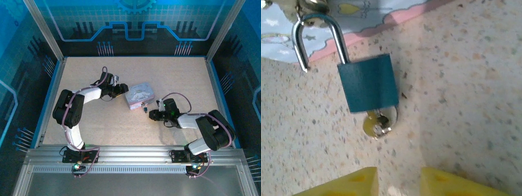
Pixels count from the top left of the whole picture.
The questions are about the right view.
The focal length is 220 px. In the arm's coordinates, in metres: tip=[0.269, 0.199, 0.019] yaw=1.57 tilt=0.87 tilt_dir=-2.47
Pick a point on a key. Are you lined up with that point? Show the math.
Key: at (378, 123)
Spot straight below the gripper: (413, 174)
Gap right in the image ≈ -0.016 m
Gap up in the image ≈ 0.024 m
Image right, in the arm's axes = (cos(yaw), sin(yaw)) = (cos(1.57), sin(1.57)) = (0.001, 1.000)
Image up, in the arm's axes = (-sin(yaw), cos(yaw)) = (-1.000, 0.001)
Move = gap right × image right + gap up × image up = -0.016 × (0.001, 1.000) + 0.024 × (-1.000, 0.001) = (-0.024, -0.016) m
New position = tip + move = (0.269, 0.199) + (-0.024, -0.016) = (0.245, 0.183) m
Length of the move = √((-0.024)² + (-0.016)²) = 0.029 m
Lined up (within 0.02 m)? 0.029 ≥ 0.02, so no
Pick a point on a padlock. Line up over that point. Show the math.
Padlock: at (368, 82)
Spot straight below the gripper: (413, 174)
Gap right in the image ≈ -0.008 m
Gap up in the image ≈ 0.041 m
Image right, in the arm's axes = (cos(yaw), sin(yaw)) = (cos(1.57), sin(1.57)) = (0.001, 1.000)
Image up, in the arm's axes = (-sin(yaw), cos(yaw)) = (-1.000, 0.001)
Move = gap right × image right + gap up × image up = -0.008 × (0.001, 1.000) + 0.041 × (-1.000, 0.001) = (-0.041, -0.008) m
New position = tip + move = (0.269, 0.199) + (-0.041, -0.008) = (0.228, 0.191) m
Length of the move = √((-0.041)² + (-0.008)²) = 0.042 m
Already lined up (within 0.02 m)? 0.042 ≥ 0.02, so no
